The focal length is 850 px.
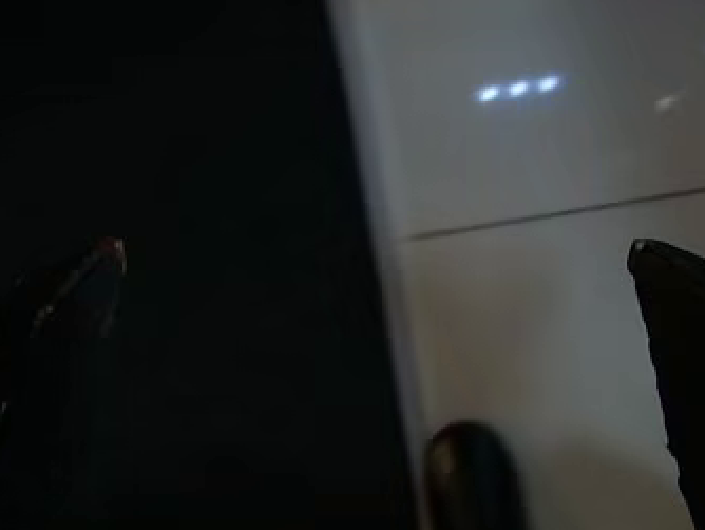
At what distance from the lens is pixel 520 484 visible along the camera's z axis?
67.4 cm

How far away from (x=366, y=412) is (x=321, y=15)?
12.86 inches

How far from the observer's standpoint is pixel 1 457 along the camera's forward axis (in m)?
0.07

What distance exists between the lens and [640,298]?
0.11 meters

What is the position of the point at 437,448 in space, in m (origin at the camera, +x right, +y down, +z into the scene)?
(0.065, 0.139, 0.672)

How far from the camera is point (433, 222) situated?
0.69 meters

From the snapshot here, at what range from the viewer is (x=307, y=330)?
2.230 ft

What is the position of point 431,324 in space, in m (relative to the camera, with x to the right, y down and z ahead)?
(0.062, 0.045, 0.684)

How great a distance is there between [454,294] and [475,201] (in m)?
0.08

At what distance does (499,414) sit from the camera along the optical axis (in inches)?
26.78

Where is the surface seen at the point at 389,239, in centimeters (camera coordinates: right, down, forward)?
(2.9, -2.1, 68.7)

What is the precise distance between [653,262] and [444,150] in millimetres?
593

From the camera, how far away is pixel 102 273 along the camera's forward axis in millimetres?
102

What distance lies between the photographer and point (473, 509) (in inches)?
25.44

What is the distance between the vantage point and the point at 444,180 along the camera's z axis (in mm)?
692

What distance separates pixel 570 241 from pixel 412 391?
0.574 feet

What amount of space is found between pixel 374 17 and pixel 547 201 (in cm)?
20.9

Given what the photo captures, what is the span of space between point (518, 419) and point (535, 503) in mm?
64
